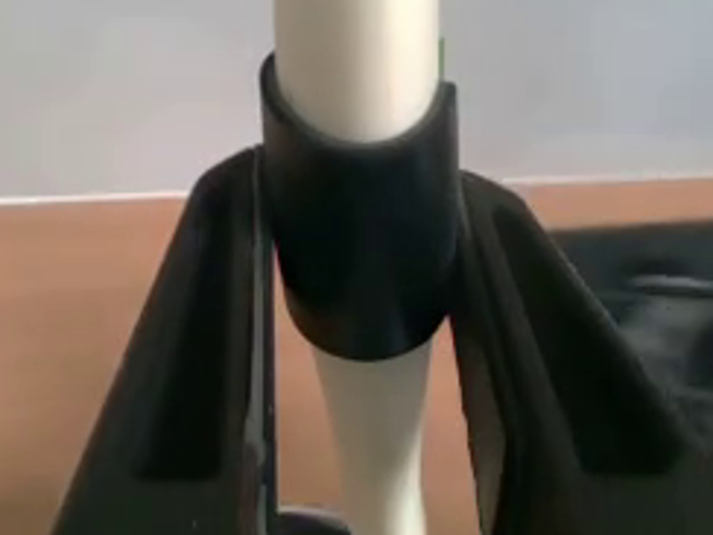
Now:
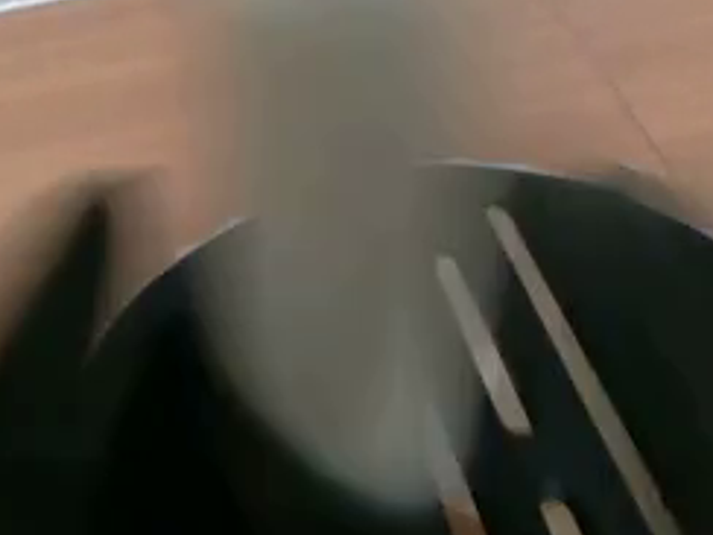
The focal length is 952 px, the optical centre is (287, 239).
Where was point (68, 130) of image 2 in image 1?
out of view
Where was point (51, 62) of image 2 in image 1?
out of view
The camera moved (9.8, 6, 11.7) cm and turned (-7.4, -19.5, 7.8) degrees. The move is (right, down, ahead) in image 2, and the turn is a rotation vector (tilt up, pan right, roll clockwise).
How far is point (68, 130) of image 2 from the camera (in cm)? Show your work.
Same point in image 1: out of view, so can't triangulate
Estimated depth ≈ 52.4 cm
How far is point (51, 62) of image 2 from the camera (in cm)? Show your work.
Same point in image 1: out of view, so can't triangulate
Estimated depth ≈ 56.6 cm
